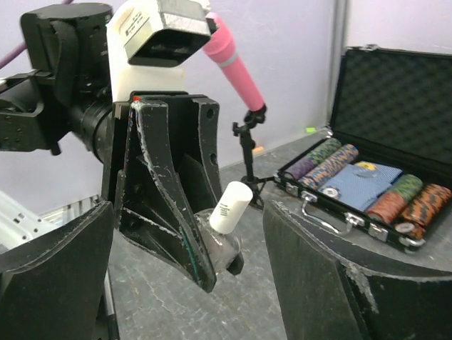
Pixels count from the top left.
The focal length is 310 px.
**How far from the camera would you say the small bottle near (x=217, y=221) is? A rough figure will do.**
It's about 19 centimetres away.

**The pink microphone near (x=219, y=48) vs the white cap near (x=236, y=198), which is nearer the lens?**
The white cap.

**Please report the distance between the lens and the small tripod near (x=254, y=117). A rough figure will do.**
55 centimetres from the camera.

